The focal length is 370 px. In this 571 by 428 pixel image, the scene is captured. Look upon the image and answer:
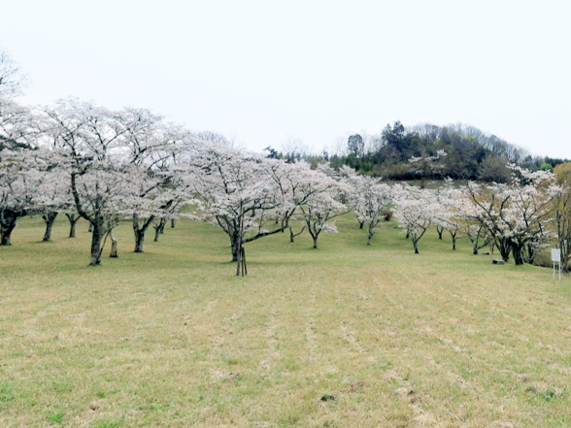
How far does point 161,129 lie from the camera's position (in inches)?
930

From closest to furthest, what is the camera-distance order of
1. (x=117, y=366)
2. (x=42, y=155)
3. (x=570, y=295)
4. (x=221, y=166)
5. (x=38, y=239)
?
(x=117, y=366) → (x=570, y=295) → (x=42, y=155) → (x=221, y=166) → (x=38, y=239)

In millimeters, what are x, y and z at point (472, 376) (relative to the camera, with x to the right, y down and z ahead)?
(3188, 2758, 6115)

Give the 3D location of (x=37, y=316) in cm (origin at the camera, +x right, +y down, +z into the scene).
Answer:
(-640, 268, 1033)

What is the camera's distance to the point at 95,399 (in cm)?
545

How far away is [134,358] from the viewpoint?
23.4ft

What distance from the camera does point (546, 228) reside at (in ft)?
91.4

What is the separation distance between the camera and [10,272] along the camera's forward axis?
18545 millimetres

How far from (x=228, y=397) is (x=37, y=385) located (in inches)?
113

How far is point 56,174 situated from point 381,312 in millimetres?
20435

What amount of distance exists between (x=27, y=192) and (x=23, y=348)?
2507 cm

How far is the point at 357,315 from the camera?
1074 centimetres

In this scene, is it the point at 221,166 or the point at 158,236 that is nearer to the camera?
the point at 221,166

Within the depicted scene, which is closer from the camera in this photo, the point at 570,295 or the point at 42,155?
the point at 570,295

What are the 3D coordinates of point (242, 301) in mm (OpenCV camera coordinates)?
(-1438, 3015, 13069)

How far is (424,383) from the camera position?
582cm

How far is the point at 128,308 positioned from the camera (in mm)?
11643

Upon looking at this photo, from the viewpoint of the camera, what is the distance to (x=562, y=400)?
5.12 metres

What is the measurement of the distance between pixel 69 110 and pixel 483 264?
2813 centimetres

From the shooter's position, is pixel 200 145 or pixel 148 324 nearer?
pixel 148 324

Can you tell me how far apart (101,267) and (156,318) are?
13.2 metres

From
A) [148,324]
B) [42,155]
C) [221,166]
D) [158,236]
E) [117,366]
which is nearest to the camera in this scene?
[117,366]

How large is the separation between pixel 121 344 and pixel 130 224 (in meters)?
48.4
